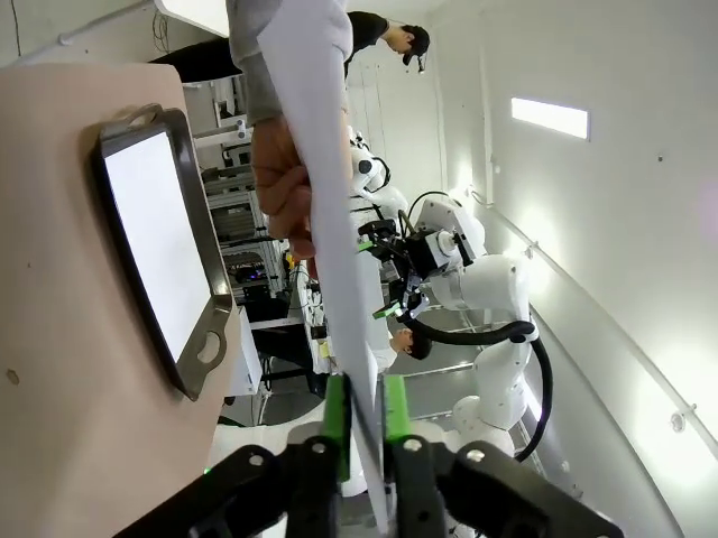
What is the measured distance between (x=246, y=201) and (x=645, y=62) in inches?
89.00

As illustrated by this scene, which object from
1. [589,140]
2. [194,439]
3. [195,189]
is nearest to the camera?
[194,439]

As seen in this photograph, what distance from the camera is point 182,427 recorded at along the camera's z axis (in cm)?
52.1

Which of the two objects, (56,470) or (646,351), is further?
(646,351)

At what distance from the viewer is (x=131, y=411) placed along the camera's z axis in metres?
0.402

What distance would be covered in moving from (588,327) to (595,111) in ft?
4.979

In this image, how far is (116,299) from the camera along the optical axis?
16.20 inches

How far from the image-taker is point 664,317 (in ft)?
5.965

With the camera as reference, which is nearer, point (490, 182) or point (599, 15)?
point (599, 15)

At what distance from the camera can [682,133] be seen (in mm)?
1443

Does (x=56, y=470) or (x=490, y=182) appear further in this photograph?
(x=490, y=182)

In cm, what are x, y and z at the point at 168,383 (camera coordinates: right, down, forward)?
(-26.4, 15.3, 50.9)

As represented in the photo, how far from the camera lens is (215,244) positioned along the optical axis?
705mm

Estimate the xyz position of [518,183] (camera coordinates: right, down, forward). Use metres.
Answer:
(1.428, -0.806, 3.368)

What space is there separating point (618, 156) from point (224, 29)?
2.192m

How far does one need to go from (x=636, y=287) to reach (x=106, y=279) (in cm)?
256.5

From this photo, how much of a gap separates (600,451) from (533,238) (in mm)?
1868

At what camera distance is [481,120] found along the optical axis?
12.565 ft

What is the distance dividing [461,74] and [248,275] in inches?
128.60

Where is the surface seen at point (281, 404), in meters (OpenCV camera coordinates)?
(-0.776, 1.307, 3.882)

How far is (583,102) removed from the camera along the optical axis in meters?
2.192

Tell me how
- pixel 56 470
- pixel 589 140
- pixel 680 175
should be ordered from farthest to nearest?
pixel 589 140 > pixel 680 175 > pixel 56 470

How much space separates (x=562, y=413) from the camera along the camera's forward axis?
10.047 feet
